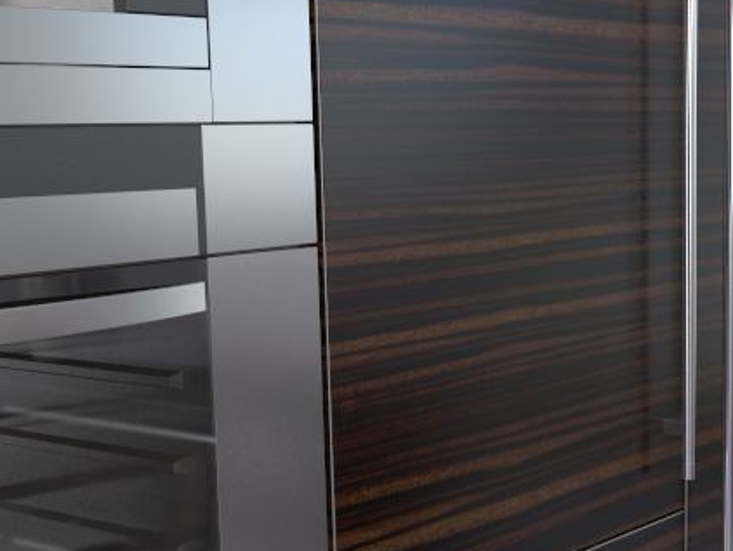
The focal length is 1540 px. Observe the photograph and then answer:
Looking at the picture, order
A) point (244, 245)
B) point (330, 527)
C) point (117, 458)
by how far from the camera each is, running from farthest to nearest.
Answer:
point (330, 527)
point (244, 245)
point (117, 458)

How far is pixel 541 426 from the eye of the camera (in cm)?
202

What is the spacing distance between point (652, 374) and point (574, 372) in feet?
0.69

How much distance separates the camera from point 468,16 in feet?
6.11

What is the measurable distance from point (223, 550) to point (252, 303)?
0.84ft

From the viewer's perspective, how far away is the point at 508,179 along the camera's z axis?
76.3 inches

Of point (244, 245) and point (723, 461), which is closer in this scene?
point (244, 245)

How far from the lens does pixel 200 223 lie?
1.55 metres

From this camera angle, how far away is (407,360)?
180 centimetres

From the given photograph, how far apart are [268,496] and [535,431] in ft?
1.64

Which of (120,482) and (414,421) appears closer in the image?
(120,482)

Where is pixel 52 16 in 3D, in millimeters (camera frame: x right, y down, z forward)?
(-277, -228, 1405)

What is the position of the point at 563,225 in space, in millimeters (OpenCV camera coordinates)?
(261, -66, 2037)

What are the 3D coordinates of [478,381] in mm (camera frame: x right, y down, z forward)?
(139, 132, 1907)

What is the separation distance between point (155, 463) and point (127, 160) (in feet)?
0.96

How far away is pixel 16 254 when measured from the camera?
138 centimetres

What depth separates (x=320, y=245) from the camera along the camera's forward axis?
1688 mm

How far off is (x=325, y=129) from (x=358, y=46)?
107 millimetres

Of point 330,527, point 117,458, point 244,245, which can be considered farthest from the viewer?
point 330,527

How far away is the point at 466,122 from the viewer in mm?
1868

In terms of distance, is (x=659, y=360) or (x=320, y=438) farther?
(x=659, y=360)

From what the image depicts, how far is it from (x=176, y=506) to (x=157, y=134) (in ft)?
1.20

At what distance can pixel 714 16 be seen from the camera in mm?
2321
